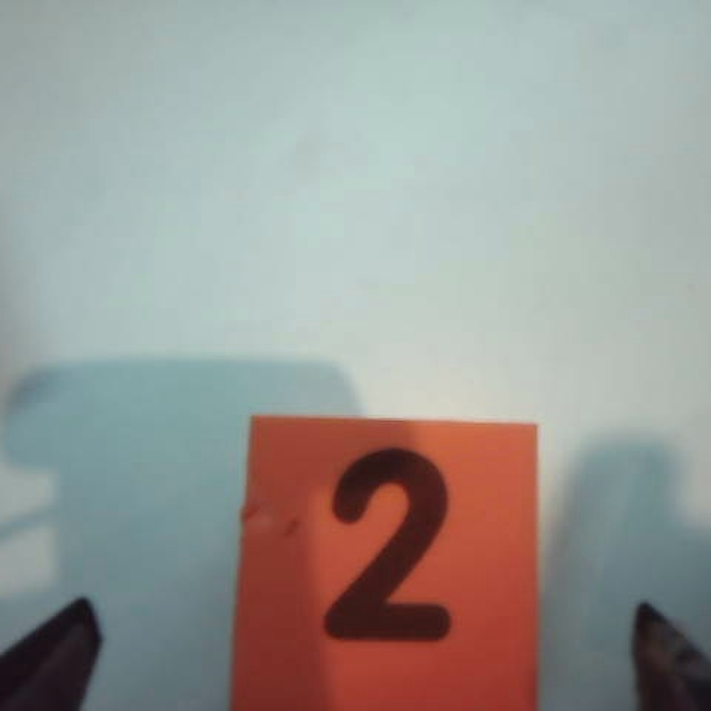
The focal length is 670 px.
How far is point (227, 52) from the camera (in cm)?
18.2
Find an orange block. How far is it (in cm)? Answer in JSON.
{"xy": [387, 585], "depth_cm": 11.2}
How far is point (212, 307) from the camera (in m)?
0.169
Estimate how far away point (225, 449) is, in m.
0.164
